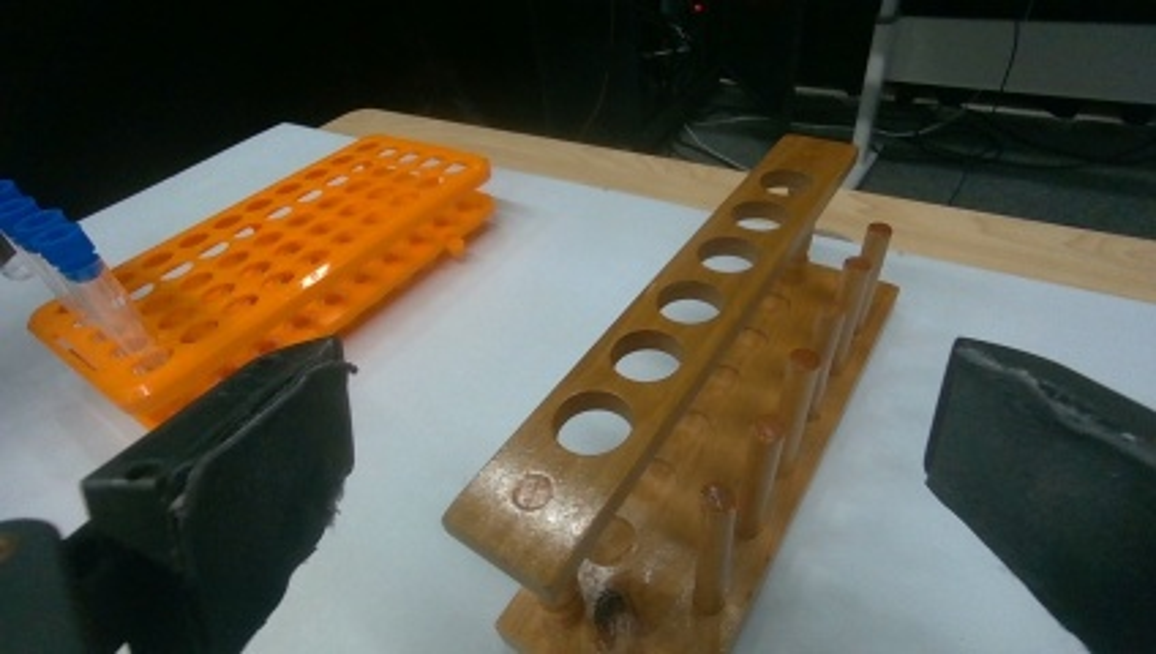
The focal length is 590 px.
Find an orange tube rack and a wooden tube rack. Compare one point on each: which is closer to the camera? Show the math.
Orange tube rack: at (265, 279), depth ~ 31.0 cm
Wooden tube rack: at (552, 505), depth ~ 14.7 cm
Compare the depths: 14.7 < 31.0
Closer to the camera: wooden tube rack
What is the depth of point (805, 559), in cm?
21.5
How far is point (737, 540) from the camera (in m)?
0.207
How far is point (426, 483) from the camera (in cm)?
25.9
